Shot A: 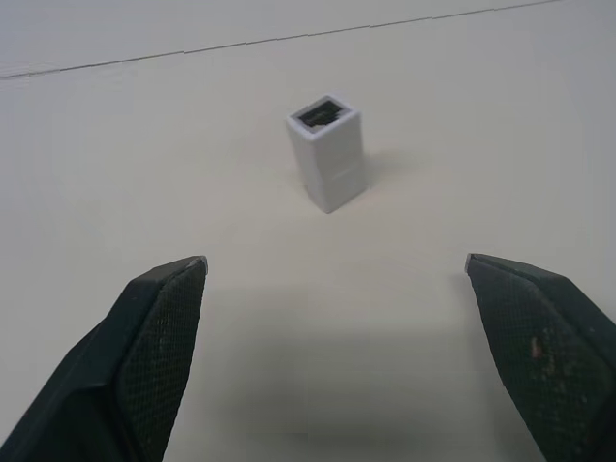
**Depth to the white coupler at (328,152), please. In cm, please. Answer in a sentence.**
It's 12.1 centimetres away.

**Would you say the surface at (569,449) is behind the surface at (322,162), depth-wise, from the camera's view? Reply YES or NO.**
NO

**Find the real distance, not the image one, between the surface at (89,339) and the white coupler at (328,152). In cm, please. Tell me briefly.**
Roughly 8.4 centimetres in a straight line.

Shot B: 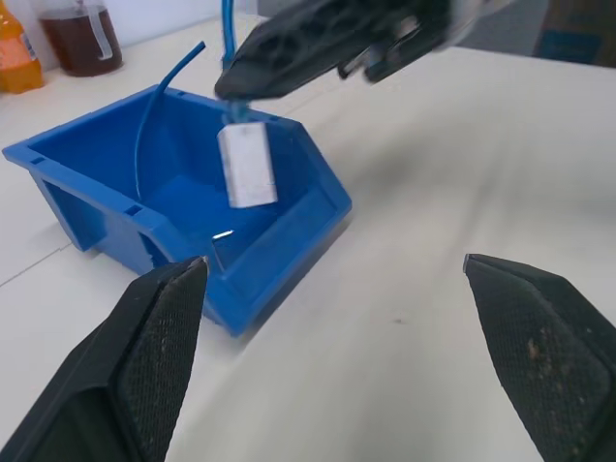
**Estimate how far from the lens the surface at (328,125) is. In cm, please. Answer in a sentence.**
It's about 39.3 centimetres away.

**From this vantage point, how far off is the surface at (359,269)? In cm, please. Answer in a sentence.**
I'd estimate 24.5 centimetres.

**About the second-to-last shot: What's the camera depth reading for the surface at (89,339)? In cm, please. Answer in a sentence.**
I'd estimate 6.2 centimetres.

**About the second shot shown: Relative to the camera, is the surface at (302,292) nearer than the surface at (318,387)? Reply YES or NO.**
NO

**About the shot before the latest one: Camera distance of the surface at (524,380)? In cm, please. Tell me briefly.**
About 7.3 centimetres.

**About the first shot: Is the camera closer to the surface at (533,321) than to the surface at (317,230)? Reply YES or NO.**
YES

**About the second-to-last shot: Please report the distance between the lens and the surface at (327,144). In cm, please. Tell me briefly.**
Looks like 11.8 centimetres.

